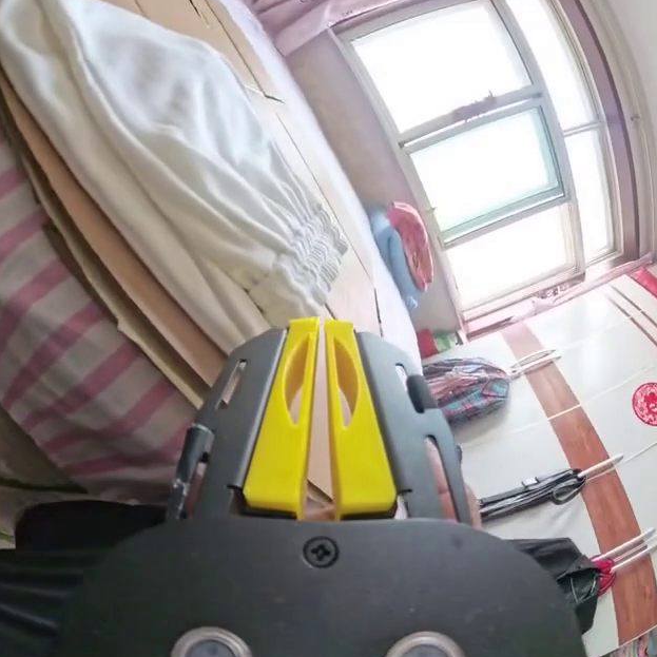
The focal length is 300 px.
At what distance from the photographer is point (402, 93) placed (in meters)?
2.170

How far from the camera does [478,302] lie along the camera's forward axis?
3.281 metres

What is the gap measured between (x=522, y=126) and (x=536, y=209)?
89.8 cm

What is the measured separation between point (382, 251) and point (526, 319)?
1891 mm

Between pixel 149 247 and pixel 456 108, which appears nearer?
pixel 149 247

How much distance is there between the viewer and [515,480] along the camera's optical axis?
1.606 meters

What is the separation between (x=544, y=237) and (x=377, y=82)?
246.2cm

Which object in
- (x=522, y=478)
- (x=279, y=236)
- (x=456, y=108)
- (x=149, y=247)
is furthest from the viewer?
(x=456, y=108)

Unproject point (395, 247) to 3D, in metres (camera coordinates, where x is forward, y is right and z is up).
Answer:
(2.110, 0.500, 0.597)

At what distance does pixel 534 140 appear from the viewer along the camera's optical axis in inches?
90.18

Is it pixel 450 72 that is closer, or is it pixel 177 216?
pixel 177 216

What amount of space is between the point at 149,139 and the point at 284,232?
6.00 inches

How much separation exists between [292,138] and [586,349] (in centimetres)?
281.3

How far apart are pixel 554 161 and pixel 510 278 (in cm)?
144.2

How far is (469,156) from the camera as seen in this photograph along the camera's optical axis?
8.100ft

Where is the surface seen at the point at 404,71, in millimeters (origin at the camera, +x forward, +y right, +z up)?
(2053, 704, 2327)

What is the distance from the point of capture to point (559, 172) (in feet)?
7.758

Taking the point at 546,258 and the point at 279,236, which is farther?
the point at 546,258

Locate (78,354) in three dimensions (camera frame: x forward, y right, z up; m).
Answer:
(0.208, -0.223, -0.024)

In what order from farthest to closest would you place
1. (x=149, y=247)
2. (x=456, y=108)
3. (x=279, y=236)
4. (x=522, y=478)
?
(x=456, y=108) → (x=522, y=478) → (x=279, y=236) → (x=149, y=247)

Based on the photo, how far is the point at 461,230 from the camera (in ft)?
9.277

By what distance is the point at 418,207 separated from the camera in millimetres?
2519

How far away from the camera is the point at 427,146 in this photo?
2413mm
